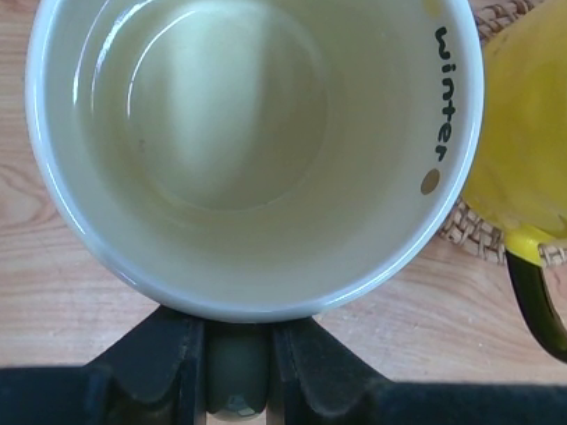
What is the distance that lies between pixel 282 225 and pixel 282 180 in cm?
1.5

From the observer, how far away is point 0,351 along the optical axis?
0.654ft

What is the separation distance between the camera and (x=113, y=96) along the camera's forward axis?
126 millimetres

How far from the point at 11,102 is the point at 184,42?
102 millimetres

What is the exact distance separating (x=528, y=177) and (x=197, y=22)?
10.1cm

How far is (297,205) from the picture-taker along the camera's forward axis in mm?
138

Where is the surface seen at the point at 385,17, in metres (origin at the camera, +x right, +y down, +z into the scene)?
(0.021, -0.041, 0.117)

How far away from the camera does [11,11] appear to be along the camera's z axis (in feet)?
0.65

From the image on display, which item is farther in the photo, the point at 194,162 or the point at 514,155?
the point at 514,155

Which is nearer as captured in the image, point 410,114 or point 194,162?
point 410,114

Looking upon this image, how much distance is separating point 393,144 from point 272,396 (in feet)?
0.19

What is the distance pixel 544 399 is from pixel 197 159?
114 millimetres

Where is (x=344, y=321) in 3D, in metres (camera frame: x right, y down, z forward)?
(0.024, 0.043, 0.220)

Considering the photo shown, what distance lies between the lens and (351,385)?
0.250ft

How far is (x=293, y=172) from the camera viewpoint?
14.4cm

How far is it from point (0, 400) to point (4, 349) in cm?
19.4

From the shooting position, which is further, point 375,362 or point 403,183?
point 375,362

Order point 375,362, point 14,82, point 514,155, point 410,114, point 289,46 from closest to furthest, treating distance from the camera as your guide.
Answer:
point 410,114 → point 289,46 → point 514,155 → point 14,82 → point 375,362

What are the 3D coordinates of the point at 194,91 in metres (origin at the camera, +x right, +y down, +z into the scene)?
(-0.023, -0.031, 0.137)

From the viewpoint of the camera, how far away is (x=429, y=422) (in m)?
0.03

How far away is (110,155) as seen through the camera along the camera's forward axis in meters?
0.12

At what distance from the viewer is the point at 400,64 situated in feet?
0.39

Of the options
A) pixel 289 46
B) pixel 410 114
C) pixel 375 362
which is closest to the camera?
pixel 410 114
